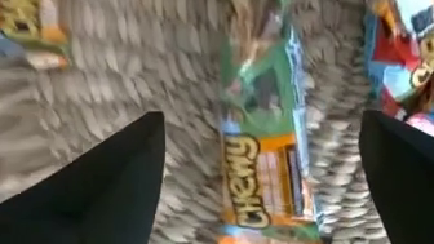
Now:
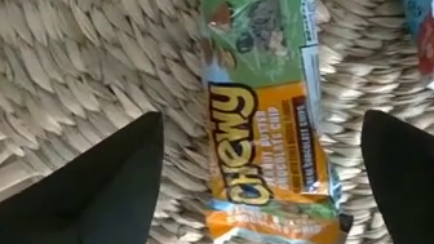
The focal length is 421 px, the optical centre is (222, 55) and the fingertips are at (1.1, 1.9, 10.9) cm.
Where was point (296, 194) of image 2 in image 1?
[289, 219]
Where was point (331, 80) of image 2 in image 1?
[316, 133]
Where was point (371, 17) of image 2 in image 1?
[346, 85]
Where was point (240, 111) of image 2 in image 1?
[247, 155]
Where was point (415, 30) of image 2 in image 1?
[377, 96]
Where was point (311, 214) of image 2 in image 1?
[301, 236]
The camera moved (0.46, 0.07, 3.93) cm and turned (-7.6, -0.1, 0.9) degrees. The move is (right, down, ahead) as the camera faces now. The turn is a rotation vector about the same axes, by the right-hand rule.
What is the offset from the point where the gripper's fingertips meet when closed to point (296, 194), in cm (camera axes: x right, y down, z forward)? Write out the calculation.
Match in image 1: (289, 219)
Lens distortion: small
Without the rotation = (289, 219) rotated by (7.6, 0.1, -0.9) degrees = (289, 157)
Parallax in y = 157 - 194 = -37 px
Pixels from centre = 157 - 55 = 102 px
Depth = (focal length × move down - pixels from centre × move ahead) / parallax = (421 × 0.07 - 102 × 3.93) / (-37) = (29.47 - 400.86) / (-37) = -371.39 / (-37) = 10.0 cm
Right of the camera = (x - centre x) × depth / focal length = (296 - 222) × 10.0 / 421 = 1.8 cm
Down from the camera = (y - centre y) × depth / focal length = (194 - 55) × 10.0 / 421 = 3.3 cm
Offset = (right, down, depth) - fingertips = (1.8, 3.3, 10.0) - (1.1, 1.9, 10.9) = (0.7, 1.4, -0.9) cm
Would the fingertips close on that exact spot? maybe
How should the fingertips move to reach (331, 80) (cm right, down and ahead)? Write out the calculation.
Match in image 1: (316, 133)
Lens distortion: small, but the point shifts too little to triangulate reliably
Depth by eye ≈ 12.7 cm
Right of the camera = (x - centre x) × depth / focal length = (331 - 222) × 12.7 / 421 = 3.3 cm
Down from the camera = (y - centre y) × depth / focal length = (80 - 55) × 12.7 / 421 = 0.8 cm
Offset = (right, down, depth) - fingertips = (3.3, 0.8, 12.7) - (1.1, 1.9, 10.9) = (2.2, -1.1, 1.8) cm
Would the fingertips close on that exact spot? no
